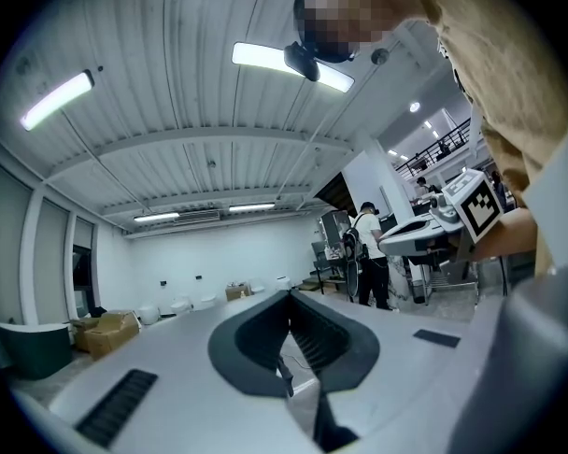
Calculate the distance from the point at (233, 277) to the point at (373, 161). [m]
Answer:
About 4.50 m
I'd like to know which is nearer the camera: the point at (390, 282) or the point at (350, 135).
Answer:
The point at (390, 282)
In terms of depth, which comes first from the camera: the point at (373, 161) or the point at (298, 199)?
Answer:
The point at (373, 161)
